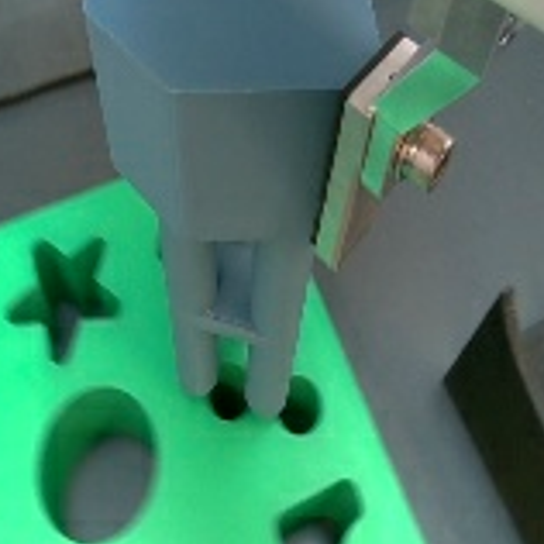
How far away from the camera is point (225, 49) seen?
0.121 meters

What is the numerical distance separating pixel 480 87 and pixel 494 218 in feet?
0.308

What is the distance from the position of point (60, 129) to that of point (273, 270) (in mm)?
267

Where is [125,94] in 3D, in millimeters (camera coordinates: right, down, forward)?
(-37, -33, 131)

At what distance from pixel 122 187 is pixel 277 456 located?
0.139 m

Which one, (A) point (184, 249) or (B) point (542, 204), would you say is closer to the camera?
(A) point (184, 249)

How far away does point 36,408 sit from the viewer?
24.0cm

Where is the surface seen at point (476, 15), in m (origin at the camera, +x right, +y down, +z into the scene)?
(0.035, -0.033, 0.096)

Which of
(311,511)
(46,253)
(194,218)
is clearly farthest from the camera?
(46,253)

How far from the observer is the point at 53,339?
300 millimetres

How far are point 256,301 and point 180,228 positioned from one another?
0.041 m

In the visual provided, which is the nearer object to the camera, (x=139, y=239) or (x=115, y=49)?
(x=115, y=49)

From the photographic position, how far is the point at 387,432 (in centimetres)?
30.7

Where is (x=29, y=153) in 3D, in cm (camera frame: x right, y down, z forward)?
(-17.1, -6.3, 36.2)

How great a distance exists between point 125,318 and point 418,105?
0.617 feet

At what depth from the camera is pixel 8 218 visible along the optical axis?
33.8cm

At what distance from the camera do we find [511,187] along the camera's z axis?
0.387 metres

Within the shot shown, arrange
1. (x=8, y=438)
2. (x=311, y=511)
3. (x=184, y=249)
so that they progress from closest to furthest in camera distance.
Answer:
(x=184, y=249), (x=8, y=438), (x=311, y=511)

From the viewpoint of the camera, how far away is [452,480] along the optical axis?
0.300 m

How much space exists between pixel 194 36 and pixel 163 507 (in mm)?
161

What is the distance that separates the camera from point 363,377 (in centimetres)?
31.9

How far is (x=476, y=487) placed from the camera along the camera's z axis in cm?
30.0

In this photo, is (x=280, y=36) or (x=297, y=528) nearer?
(x=280, y=36)
